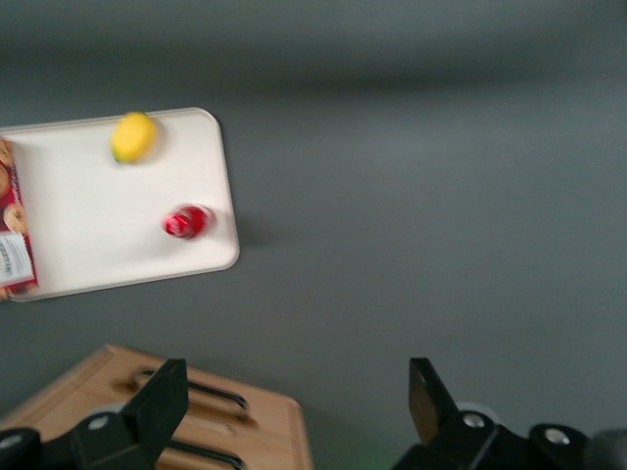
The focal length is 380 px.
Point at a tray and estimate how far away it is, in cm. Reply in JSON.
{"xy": [89, 236], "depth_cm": 61.0}
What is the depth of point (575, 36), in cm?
70.8
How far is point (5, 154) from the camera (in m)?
0.57
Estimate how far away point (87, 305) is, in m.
0.62
